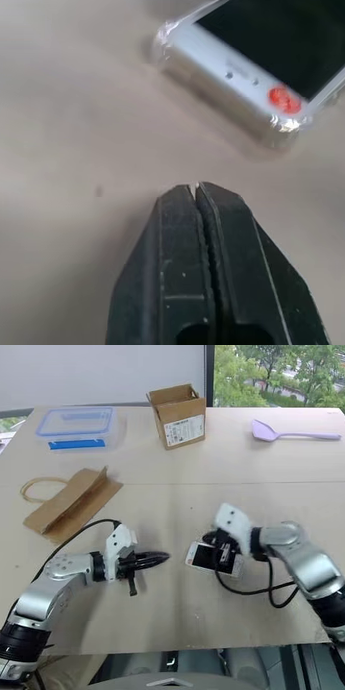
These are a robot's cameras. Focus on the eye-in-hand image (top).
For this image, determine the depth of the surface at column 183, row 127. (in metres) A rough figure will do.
0.13 m.

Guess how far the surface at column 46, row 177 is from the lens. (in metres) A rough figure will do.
0.11 m.

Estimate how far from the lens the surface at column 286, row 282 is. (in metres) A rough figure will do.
0.06 m.

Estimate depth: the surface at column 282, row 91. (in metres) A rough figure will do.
0.14 m.

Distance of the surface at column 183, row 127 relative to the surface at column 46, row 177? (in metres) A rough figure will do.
0.05 m.

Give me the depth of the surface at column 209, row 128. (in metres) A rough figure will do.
0.13 m.

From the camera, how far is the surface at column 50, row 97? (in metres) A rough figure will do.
0.12 m.

